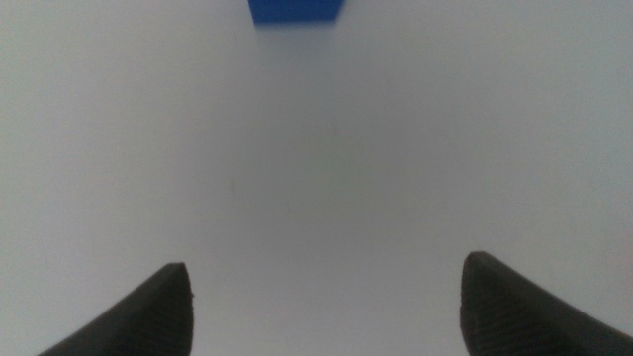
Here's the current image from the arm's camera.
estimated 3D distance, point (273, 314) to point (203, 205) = 8cm.
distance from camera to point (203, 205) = 28cm.
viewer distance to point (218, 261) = 28cm.
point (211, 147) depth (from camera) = 28cm.
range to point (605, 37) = 29cm.
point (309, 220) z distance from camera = 29cm.
